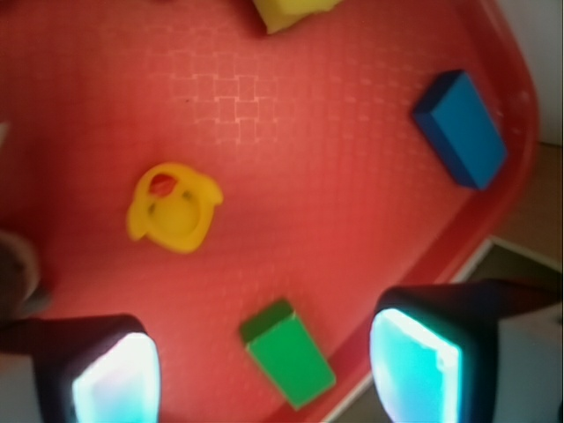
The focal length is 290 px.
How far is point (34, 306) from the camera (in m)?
0.10
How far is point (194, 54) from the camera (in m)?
0.11
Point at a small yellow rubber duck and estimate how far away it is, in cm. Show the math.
Location: (174, 209)
Edge pixels: (134, 193), (211, 220)
Size in pixels = sqrt((211 - 134)^2 + (220 - 193)^2) = 82 px
True size: about 2.8 cm
Depth = focal length * true size / size in pixels = 290 * 2.8 / 82 = 9.9 cm
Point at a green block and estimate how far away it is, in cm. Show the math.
Location: (290, 353)
Edge pixels: (262, 371), (312, 339)
Size in pixels = sqrt((312 - 262)^2 + (371 - 339)^2) = 59 px
True size: about 3.0 cm
Depth = focal length * true size / size in pixels = 290 * 3.0 / 59 = 14.7 cm
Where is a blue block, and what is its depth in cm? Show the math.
Location: (460, 129)
Edge pixels: (433, 147), (490, 116)
Size in pixels = sqrt((490 - 433)^2 + (147 - 116)^2) = 65 px
True size: about 3.4 cm
Depth = focal length * true size / size in pixels = 290 * 3.4 / 65 = 15.2 cm
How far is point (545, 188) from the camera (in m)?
0.16
